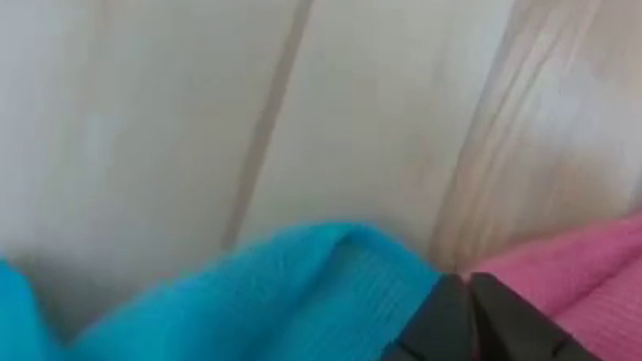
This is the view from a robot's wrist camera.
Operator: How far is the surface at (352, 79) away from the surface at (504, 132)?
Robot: 1.5 inches.
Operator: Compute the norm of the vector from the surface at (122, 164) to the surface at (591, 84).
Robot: 4.5 inches.
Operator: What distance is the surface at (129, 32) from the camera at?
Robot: 5.3 inches.
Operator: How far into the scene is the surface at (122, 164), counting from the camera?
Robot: 5.4 inches.
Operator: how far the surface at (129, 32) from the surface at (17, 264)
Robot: 2.5 inches.
